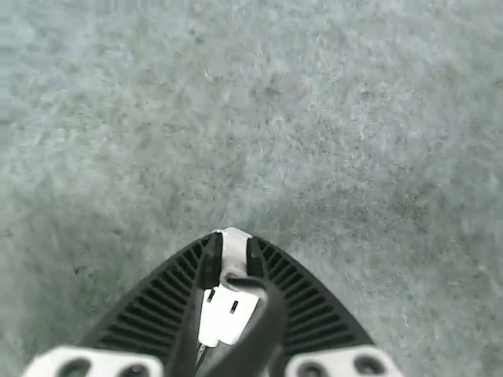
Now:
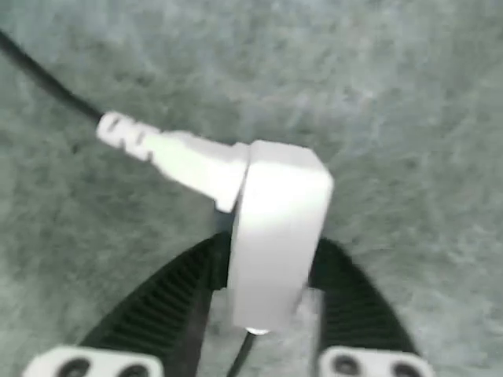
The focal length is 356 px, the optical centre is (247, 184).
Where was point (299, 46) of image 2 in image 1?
[197, 210]
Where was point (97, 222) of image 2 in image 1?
[83, 319]
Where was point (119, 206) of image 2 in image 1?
[98, 307]
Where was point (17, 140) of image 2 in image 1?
[45, 269]
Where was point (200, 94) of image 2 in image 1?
[147, 237]
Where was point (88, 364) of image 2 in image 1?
on the gripper
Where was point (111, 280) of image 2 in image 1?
hidden
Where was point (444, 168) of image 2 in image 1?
hidden
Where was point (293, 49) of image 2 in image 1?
[194, 211]
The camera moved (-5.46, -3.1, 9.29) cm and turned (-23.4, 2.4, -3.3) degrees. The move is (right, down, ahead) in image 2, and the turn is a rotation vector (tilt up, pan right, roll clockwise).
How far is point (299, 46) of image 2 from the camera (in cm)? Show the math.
In image 1: (197, 210)
Lens distortion: small
Corrected for the turn = (197, 210) rotated by (23.4, -2.4, 3.3) degrees = (181, 56)
Shift in x = 181 − 299 = -118 px
Pixels from centre = 181 − 247 = -66 px
Depth = (focal length × move right − pixels from centre × move ahead) / shift = (356 × (-5.46) − (-66) × 9.29) / (-118) = (-1943.76 − (-613.14)) / (-118) = -1330.62 / (-118) = 11.3 cm
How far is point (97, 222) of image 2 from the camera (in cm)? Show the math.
In image 1: (83, 319)
Lens distortion: small
Corrected for the turn = (83, 319) rotated by (23.4, -2.4, 3.3) degrees = (72, 159)
Shift in y = 159 − 222 = -63 px
Pixels from centre = 159 − 184 = -25 px
Depth = (focal length × move down − pixels from centre × move ahead) / shift = (356 × (-3.1) − (-25) × 9.29) / (-63) = (-1103.6 − (-232.25)) / (-63) = -871.35 / (-63) = 13.8 cm
